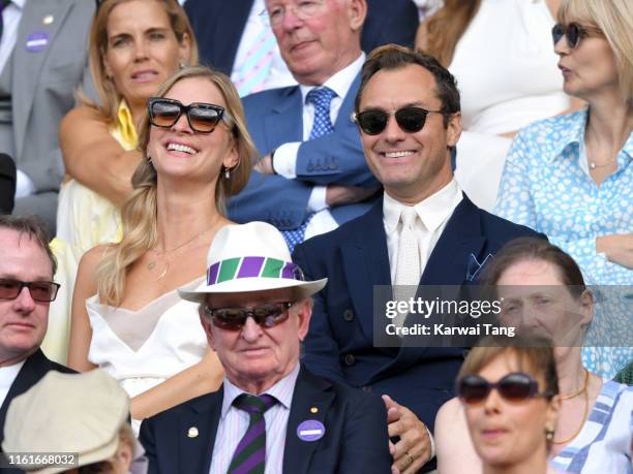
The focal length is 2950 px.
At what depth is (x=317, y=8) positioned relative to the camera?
12.5 m

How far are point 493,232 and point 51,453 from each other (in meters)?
3.28

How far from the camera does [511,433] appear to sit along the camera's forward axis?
668cm

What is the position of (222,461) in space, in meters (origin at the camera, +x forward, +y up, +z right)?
(8.29, -0.63, -0.26)

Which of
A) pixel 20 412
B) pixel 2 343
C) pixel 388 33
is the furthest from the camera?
pixel 388 33

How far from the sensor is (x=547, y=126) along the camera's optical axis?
11.2 meters

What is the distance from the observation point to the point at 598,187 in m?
10.8

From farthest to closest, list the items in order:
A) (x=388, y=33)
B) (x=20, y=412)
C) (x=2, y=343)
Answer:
(x=388, y=33)
(x=2, y=343)
(x=20, y=412)

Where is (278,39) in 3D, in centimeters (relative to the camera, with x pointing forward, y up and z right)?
(1256, 84, -16)

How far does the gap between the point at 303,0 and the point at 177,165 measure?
1962 millimetres

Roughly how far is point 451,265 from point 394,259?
1.41 ft

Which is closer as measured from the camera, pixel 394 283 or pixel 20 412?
pixel 20 412

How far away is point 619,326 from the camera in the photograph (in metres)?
9.60

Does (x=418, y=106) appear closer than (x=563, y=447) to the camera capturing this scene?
No

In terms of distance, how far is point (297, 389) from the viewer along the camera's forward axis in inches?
334

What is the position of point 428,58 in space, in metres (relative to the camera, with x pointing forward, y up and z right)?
(10.69, 0.65, 0.41)

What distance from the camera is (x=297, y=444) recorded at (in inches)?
324

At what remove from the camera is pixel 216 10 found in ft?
47.5

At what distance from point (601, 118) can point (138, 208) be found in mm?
1768

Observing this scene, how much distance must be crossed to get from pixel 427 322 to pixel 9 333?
1.40 m

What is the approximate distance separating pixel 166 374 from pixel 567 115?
205cm

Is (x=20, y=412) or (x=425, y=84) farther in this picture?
(x=425, y=84)

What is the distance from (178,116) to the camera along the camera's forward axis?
424 inches
